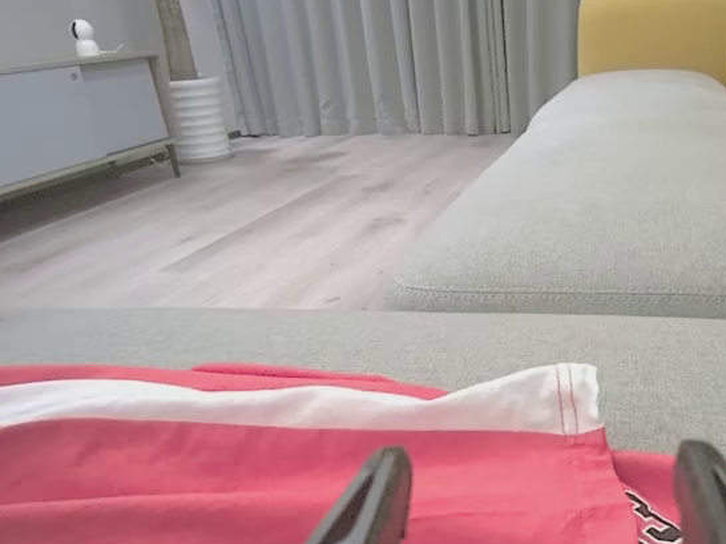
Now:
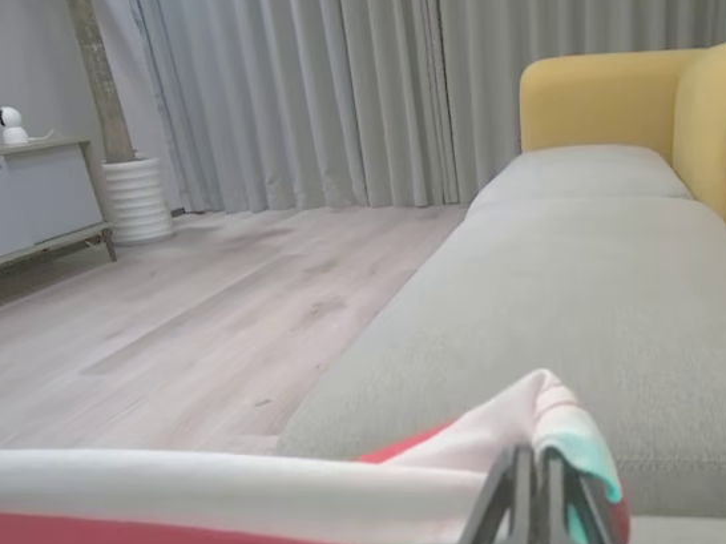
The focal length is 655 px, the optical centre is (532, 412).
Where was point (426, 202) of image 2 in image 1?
[477, 131]
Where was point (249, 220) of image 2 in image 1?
[303, 143]
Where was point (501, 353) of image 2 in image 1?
[582, 213]
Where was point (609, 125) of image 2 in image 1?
[668, 51]
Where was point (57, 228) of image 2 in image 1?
[126, 141]
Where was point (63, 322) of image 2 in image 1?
[137, 228]
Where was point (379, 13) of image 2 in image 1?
out of view
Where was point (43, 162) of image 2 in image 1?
[114, 75]
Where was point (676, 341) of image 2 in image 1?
out of view
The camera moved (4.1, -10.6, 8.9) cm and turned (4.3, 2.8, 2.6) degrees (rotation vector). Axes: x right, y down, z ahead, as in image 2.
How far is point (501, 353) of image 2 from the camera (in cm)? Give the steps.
In image 1: (582, 213)
Lens distortion: small
Corrected for the turn = (582, 213) rotated by (-4.3, -2.8, -2.6) degrees = (541, 265)
Disparity in y = 265 - 353 = -88 px
Pixels from centre = 265 - 412 = -147 px
Depth = (focal length · move down - pixels from centre · move ahead) / disparity = (655 · (-10.6) - (-147) · 8.9) / (-88) = (-6943 - (-1308.3)) / (-88) = -5634.7 / (-88) = 64.0 cm
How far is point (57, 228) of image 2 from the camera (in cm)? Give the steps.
In image 1: (126, 141)
Lens distortion: too large to triangulate
Estimated depth ≈ 244.4 cm
